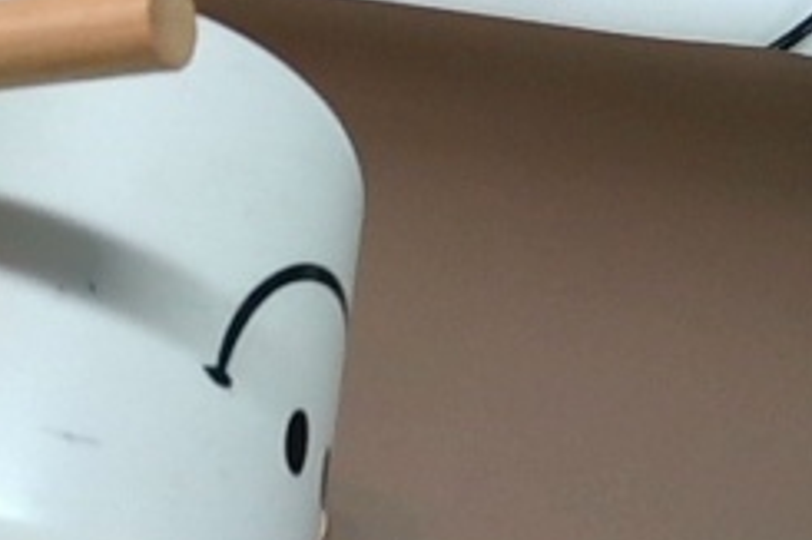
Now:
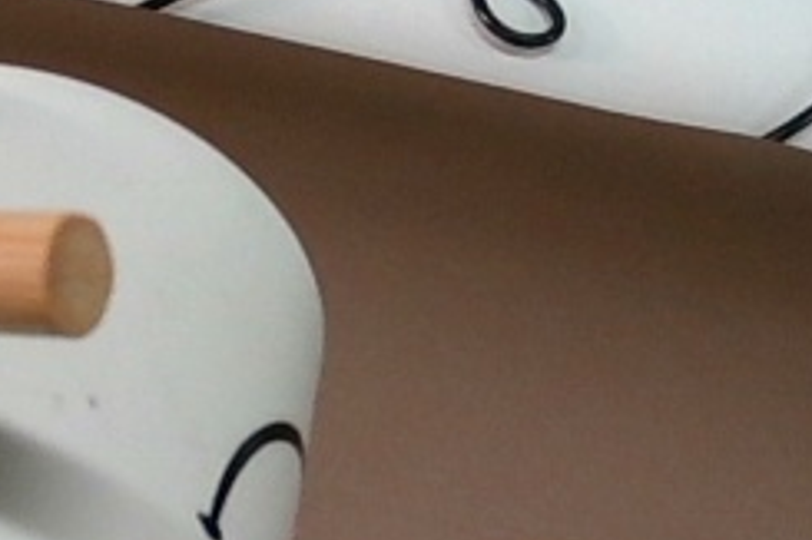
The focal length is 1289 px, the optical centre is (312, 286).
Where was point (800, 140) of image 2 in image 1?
[804, 48]
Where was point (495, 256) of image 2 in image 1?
[518, 176]
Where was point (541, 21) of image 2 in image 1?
out of view
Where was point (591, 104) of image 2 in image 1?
[600, 28]
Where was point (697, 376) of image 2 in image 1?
[718, 273]
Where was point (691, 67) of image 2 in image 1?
out of view
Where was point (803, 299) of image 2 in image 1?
out of view
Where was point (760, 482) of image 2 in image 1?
[785, 367]
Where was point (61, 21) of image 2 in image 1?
out of view
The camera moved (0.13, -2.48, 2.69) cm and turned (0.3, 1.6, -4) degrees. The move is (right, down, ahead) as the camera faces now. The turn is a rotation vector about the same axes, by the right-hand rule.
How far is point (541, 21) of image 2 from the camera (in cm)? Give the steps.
Match in image 1: out of view, so can't triangulate
Depth by eye: about 54.6 cm
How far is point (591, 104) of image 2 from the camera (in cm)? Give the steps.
Match in image 1: (600, 28)
Lens distortion: small
With the camera's turn undone = (600, 28) rotated by (-0.3, -1.6, 4) degrees = (579, 56)
Disparity in y = 56 - 104 = -48 px
Pixels from centre = 56 - 286 = -230 px
Depth = (focal length * move down - pixels from centre * move ahead) / disparity = (1289 * (-2.48) - (-230) * 2.69) / (-48) = (-3196.72 - (-618.7)) / (-48) = -2578.02 / (-48) = 53.7 cm
